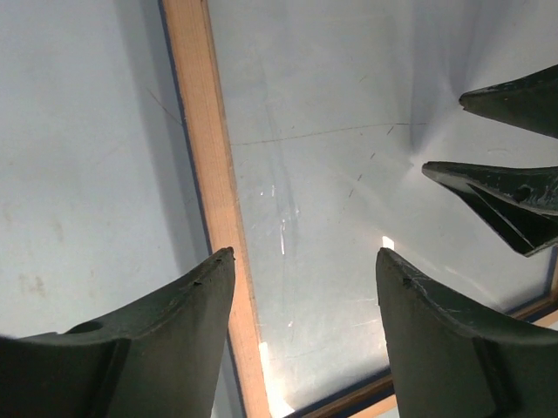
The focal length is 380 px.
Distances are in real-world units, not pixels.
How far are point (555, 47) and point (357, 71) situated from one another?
171mm

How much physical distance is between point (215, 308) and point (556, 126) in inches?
8.59

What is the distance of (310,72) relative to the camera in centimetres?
19.9

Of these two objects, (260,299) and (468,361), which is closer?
(468,361)

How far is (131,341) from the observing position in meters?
0.064

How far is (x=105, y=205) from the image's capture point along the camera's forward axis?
0.184 m

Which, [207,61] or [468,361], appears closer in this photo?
[468,361]

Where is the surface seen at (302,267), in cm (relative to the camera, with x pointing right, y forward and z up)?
(1.6, 23.8, -3.7)

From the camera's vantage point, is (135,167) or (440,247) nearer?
(135,167)

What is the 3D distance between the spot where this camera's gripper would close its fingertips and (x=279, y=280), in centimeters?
9.0

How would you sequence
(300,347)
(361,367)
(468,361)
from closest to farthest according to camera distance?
1. (468,361)
2. (300,347)
3. (361,367)

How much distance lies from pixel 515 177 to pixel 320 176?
0.337 feet

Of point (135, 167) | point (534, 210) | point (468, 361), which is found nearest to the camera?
point (468, 361)

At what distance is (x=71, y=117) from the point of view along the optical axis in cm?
16.8

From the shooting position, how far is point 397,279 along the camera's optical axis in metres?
0.110

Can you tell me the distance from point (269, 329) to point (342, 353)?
70 mm

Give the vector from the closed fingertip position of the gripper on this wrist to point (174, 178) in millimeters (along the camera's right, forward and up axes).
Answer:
(-62, 43, 34)

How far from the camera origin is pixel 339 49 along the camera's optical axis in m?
0.201

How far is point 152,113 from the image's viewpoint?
179 mm

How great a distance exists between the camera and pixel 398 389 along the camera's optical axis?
0.111 meters

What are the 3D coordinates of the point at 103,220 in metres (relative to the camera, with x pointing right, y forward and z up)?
(-0.084, 0.186, -0.006)

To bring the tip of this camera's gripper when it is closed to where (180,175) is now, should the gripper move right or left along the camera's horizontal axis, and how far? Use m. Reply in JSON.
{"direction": "left", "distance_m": 0.060}

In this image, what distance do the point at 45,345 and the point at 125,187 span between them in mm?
150

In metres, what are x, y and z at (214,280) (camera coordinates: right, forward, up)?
(-0.019, 0.116, -0.022)

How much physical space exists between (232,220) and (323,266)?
77 mm

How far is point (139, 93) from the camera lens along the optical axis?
174mm

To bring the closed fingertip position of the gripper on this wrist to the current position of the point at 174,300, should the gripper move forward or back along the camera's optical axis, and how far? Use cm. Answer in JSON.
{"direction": "back", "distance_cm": 5.5}
